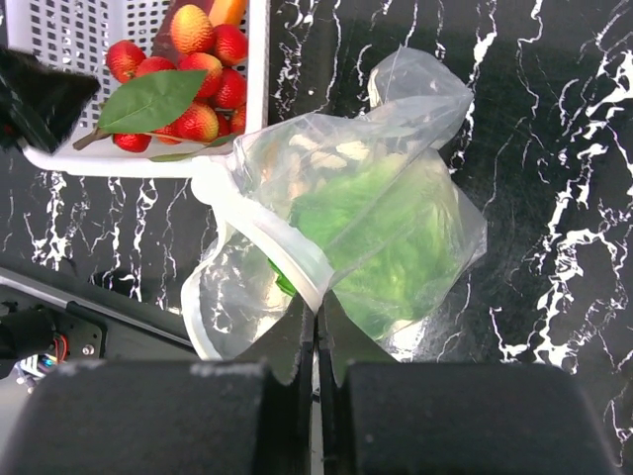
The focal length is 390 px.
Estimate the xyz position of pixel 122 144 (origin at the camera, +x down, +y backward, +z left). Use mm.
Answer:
(-91, -363, 187)

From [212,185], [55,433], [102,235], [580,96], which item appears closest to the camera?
[55,433]

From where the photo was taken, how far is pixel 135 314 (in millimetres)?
500

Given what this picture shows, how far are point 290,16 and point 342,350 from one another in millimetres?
412

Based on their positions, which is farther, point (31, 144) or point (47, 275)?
point (47, 275)

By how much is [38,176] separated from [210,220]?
267mm

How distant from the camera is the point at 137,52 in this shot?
0.350 metres

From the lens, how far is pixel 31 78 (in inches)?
10.97

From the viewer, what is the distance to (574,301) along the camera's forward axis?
0.360m

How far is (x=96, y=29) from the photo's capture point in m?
0.431

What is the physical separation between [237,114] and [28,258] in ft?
1.310

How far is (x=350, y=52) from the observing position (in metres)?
0.389

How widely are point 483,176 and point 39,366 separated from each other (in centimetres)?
64.2

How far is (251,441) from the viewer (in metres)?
0.032

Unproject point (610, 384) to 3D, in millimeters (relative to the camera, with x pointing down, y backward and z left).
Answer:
(134, -359, -272)

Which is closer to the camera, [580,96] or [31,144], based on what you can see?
[31,144]

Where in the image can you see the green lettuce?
(381, 223)

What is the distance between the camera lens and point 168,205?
467 mm
